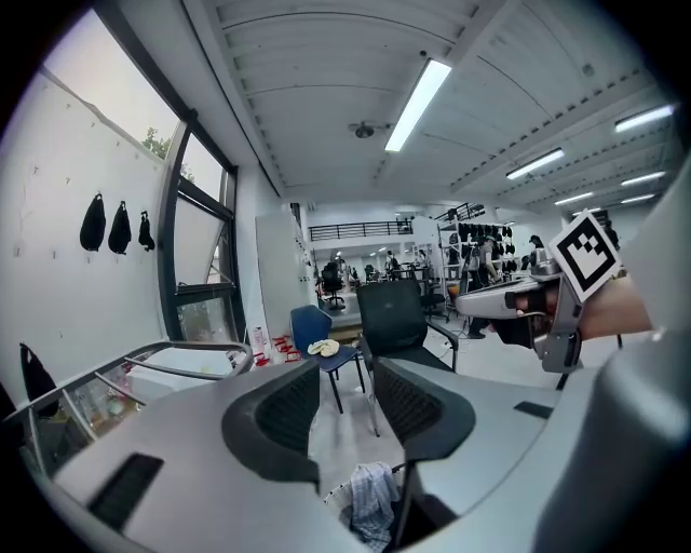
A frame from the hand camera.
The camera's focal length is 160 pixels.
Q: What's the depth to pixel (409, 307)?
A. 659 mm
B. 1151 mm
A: B
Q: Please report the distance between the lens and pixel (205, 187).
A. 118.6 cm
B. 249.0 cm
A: A
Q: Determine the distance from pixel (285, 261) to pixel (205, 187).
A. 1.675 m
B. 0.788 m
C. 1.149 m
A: C
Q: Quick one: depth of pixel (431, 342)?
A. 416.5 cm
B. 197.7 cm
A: B
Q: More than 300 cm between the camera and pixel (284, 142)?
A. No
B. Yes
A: A
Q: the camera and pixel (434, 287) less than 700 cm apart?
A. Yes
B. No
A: A
